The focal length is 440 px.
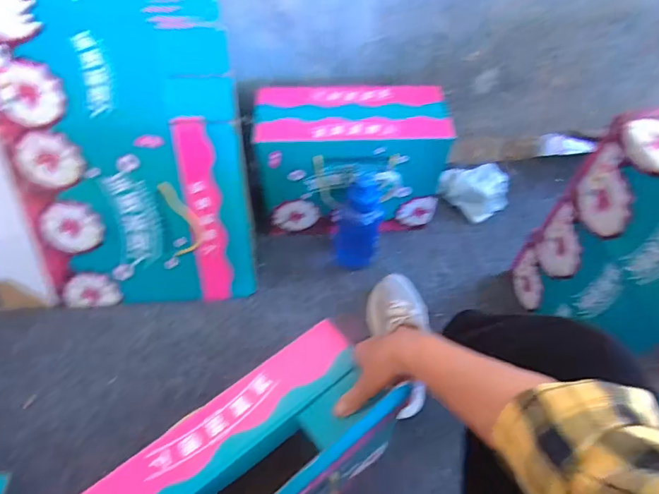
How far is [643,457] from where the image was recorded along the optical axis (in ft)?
0.728

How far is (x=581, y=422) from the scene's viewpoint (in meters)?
0.247

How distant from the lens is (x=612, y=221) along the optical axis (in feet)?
1.807

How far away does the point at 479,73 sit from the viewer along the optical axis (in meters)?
0.922

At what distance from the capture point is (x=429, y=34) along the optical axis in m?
0.842

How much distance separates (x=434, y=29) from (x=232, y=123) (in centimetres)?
42.9

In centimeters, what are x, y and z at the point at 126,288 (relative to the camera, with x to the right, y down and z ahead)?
(-37.1, 7.6, 83.7)

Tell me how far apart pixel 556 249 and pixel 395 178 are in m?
0.294

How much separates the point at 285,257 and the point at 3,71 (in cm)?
54.3

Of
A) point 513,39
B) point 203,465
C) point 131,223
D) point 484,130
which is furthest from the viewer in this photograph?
point 484,130

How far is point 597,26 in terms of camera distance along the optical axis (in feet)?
2.902

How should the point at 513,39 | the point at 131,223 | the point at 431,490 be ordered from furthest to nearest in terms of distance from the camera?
the point at 513,39 → the point at 131,223 → the point at 431,490

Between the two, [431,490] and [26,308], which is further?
[26,308]

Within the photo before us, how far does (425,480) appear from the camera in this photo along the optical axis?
66.0 cm

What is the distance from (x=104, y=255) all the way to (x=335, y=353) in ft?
1.682

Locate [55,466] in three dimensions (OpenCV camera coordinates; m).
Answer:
(-0.408, 0.329, 0.686)

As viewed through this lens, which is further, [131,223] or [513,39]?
[513,39]

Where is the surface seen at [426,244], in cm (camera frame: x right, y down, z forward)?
(21.4, -0.5, 96.1)

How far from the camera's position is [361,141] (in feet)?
2.465

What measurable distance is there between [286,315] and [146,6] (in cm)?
54.4

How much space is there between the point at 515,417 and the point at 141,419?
2.124 ft

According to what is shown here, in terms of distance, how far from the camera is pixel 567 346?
363 millimetres

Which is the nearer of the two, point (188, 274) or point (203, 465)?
point (203, 465)
